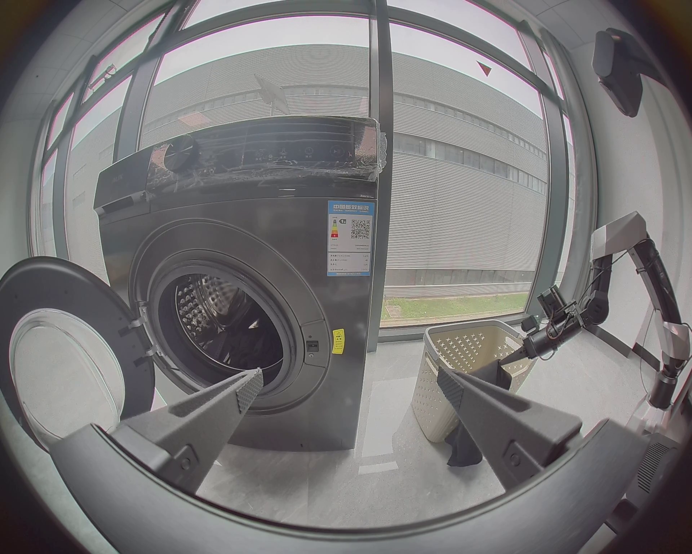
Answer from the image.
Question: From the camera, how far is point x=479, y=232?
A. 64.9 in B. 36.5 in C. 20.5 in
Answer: B. 36.5 in

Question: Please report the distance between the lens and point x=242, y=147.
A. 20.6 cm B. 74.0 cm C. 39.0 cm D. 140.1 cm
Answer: A. 20.6 cm

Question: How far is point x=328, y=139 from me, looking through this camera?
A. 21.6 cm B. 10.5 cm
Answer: A. 21.6 cm

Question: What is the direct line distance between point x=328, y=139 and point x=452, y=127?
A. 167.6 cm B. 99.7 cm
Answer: B. 99.7 cm

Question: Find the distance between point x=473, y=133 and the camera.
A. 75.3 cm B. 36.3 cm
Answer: A. 75.3 cm

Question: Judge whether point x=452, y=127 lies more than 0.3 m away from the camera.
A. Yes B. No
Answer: A. Yes

